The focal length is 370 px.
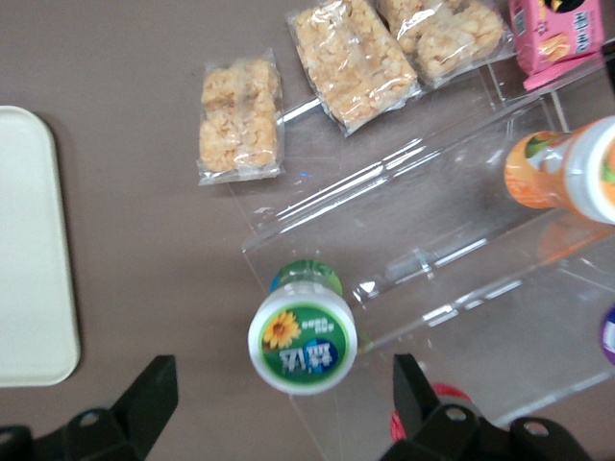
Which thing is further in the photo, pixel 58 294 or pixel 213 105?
pixel 58 294

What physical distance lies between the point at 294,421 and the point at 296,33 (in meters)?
0.365

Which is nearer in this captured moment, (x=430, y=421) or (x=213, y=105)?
(x=430, y=421)

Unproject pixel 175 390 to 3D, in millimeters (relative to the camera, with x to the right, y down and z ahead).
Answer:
(-51, 60, 139)

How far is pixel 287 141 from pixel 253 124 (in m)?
0.055

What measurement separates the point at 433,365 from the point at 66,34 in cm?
45.9

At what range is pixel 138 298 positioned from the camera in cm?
36.0

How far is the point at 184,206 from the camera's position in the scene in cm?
34.7

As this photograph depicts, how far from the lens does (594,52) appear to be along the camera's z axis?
0.264 meters

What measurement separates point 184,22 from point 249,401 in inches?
14.33

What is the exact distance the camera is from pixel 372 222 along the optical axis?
0.344 m

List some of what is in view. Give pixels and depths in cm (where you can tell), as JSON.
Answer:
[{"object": "clear stepped rack", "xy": [432, 270]}, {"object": "green gum", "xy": [303, 339], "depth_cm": 18.3}]

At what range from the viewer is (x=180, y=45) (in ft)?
1.074

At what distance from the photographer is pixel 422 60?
0.282m

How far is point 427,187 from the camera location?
0.338 metres

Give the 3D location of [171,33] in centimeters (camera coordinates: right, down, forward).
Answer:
(-12.5, -17.6, 32.6)

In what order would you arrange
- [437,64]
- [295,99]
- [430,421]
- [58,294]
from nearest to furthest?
[430,421] → [437,64] → [295,99] → [58,294]

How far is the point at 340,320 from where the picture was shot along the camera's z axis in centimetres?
18.2
